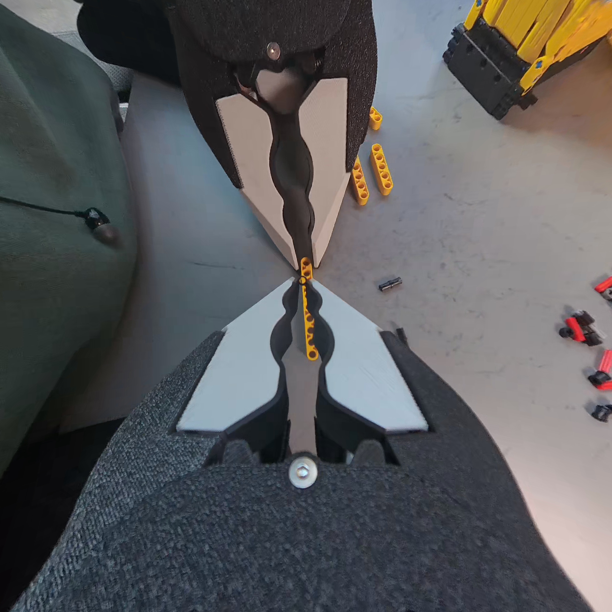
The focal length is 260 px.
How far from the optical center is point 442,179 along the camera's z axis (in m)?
0.200

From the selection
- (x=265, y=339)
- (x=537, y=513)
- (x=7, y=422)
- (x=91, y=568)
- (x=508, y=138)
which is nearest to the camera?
(x=91, y=568)

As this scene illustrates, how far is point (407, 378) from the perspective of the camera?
7.7cm

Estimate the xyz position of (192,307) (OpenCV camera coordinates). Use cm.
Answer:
(-8.2, 0.1, 18.5)

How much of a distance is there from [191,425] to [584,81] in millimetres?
371

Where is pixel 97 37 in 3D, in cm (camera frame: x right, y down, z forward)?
(-17.6, -22.7, 21.7)

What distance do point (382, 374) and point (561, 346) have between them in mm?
181

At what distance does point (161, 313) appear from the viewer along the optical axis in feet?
0.606

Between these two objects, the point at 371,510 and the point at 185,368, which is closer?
the point at 371,510

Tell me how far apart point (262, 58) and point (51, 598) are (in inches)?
6.82

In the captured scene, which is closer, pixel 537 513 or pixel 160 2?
pixel 537 513

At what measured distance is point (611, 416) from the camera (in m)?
0.166

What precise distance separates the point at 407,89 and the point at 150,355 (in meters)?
0.293

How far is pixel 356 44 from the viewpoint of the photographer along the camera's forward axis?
11.5 cm

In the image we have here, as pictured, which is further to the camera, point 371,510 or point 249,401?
point 249,401

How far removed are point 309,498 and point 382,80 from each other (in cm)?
29.1

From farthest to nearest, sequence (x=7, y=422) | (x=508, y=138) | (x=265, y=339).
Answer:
(x=508, y=138)
(x=7, y=422)
(x=265, y=339)

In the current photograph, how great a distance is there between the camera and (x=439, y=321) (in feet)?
0.593

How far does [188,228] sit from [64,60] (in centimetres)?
14.5

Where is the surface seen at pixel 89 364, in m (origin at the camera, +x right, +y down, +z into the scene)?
(-0.145, 0.039, 0.172)

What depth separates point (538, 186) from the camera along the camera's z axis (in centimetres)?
19.8

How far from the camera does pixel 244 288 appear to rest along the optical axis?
0.188m

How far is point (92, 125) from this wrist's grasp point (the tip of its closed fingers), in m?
0.189

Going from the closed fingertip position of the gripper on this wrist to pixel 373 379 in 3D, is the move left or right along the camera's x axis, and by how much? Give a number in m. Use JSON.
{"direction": "right", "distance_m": 0.020}

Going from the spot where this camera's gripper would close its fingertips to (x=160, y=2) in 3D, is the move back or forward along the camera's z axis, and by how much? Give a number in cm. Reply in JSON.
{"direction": "forward", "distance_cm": 5.4}

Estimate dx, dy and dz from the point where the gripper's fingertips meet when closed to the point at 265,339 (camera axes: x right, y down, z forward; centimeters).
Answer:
(-1.4, 2.6, -6.2)

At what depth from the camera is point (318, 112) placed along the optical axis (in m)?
0.128
